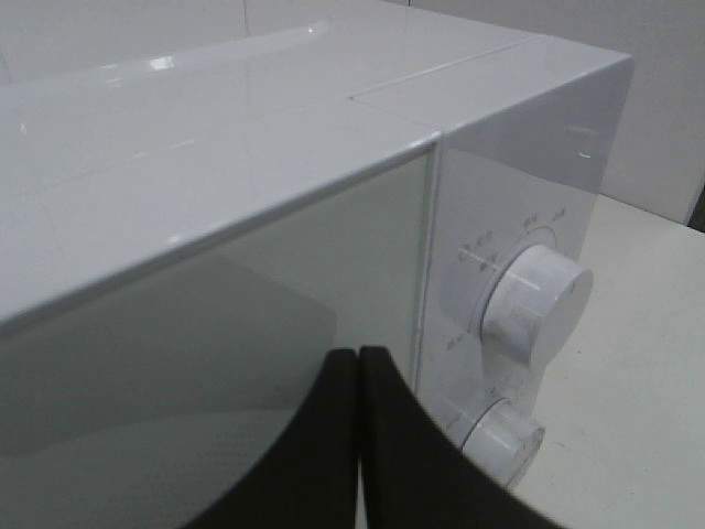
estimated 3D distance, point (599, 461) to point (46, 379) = 362 mm
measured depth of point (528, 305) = 187 mm
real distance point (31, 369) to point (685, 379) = 454 mm
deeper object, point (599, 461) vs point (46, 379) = point (599, 461)
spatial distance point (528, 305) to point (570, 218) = 56 mm
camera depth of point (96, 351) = 83 mm
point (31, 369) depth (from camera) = 77 mm
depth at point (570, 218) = 223 mm
